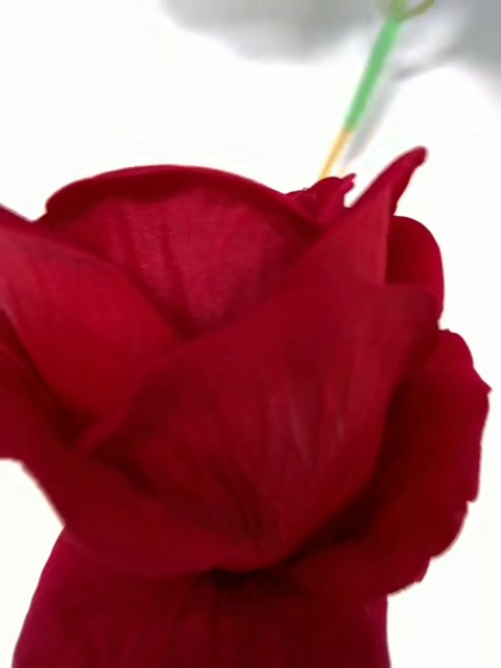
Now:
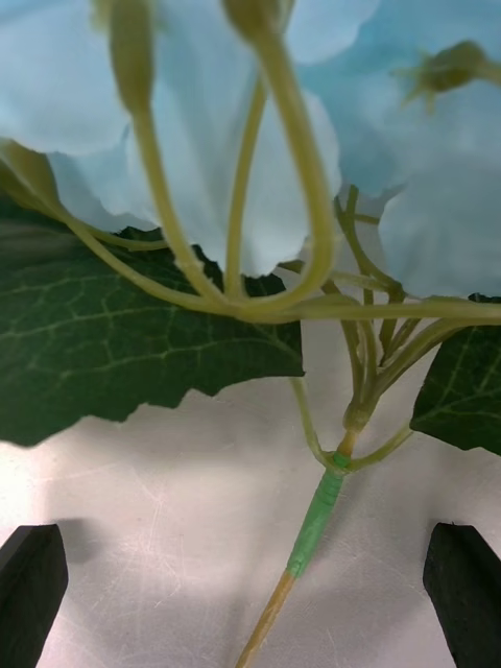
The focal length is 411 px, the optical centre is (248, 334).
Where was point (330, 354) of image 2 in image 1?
out of view
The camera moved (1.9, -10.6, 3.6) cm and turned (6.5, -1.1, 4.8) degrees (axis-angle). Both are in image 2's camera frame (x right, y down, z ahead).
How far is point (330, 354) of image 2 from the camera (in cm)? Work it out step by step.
In image 1: out of view, so can't triangulate
Estimated depth ≈ 10.2 cm
